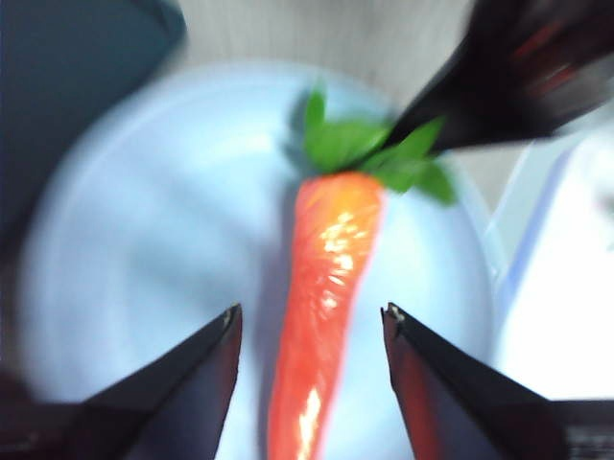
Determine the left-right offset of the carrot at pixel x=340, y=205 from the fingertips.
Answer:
right by 0.5 inches
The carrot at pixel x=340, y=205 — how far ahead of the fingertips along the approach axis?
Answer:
about 3.8 inches
